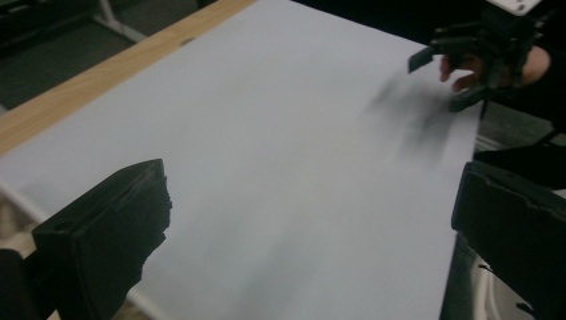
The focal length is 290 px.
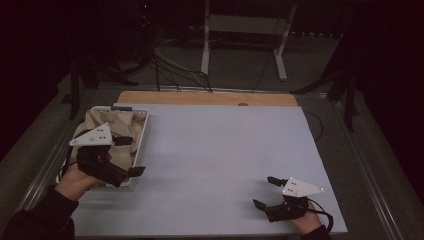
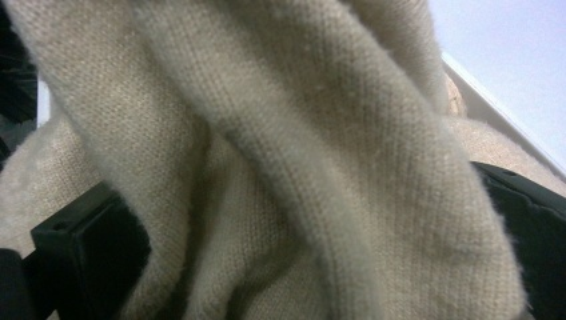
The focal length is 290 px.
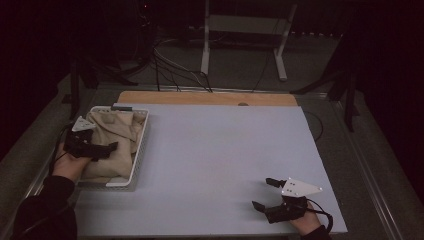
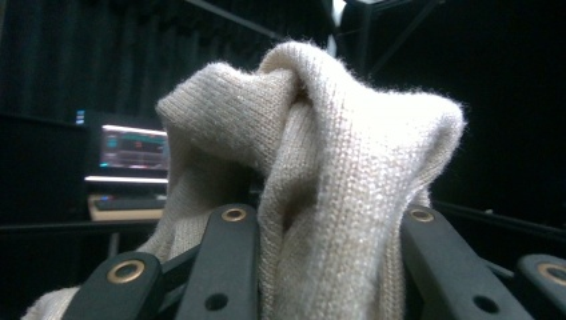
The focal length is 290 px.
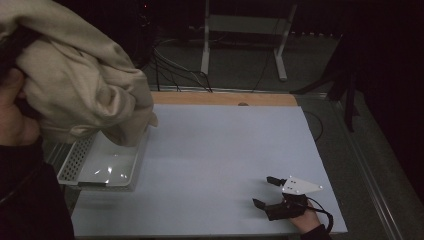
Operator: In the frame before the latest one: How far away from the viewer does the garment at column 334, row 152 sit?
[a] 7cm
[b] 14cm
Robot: a
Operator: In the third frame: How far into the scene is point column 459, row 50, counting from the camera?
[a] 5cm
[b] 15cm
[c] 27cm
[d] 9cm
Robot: c
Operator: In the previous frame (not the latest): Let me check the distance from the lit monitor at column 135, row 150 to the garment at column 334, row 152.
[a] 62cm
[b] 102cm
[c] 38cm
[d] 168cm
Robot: d
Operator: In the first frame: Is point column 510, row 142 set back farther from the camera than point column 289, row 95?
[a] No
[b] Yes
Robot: b
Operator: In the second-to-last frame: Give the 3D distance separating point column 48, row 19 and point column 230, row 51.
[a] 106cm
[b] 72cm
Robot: a
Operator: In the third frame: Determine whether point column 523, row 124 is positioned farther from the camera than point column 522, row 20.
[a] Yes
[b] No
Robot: b
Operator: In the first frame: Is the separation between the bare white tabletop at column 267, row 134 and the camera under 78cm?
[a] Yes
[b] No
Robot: a
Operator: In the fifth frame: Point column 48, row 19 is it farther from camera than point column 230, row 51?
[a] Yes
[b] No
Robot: b
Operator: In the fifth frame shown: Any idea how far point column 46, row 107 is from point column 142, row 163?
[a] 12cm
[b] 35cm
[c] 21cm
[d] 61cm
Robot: d
